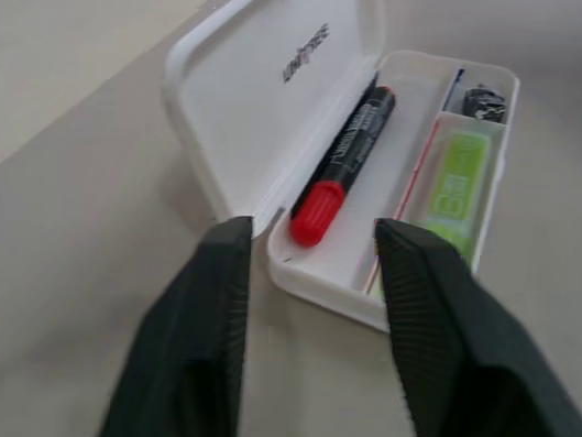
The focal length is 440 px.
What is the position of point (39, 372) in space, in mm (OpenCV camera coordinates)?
(-99, 60, 169)

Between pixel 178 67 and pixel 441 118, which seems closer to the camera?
pixel 178 67

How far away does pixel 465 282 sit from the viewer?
0.074 m

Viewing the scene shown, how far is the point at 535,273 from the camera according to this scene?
191 millimetres

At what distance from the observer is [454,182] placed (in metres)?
0.206

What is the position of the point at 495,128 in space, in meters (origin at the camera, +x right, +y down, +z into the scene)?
(0.109, -0.048, 0.230)

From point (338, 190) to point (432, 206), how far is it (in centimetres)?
4.3

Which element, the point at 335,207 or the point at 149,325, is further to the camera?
the point at 335,207

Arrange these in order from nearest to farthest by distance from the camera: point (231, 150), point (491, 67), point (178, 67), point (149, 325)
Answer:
point (149, 325)
point (178, 67)
point (231, 150)
point (491, 67)

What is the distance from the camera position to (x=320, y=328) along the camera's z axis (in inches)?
6.93

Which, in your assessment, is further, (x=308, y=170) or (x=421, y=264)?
(x=308, y=170)

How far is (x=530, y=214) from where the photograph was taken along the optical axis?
0.213 m

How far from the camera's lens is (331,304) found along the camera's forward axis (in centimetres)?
17.5

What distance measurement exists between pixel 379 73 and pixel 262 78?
0.392 feet

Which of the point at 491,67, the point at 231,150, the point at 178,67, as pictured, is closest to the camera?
the point at 178,67

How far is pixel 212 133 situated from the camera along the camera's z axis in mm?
156

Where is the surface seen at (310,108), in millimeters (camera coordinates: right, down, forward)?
(10, -57, 224)

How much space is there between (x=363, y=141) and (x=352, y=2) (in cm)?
8.7

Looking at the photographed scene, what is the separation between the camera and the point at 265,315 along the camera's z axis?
0.594 ft

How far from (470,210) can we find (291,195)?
0.264 feet

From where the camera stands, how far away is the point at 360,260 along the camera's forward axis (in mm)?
192

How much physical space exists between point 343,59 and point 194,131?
13.6cm

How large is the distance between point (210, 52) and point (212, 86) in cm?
1.2
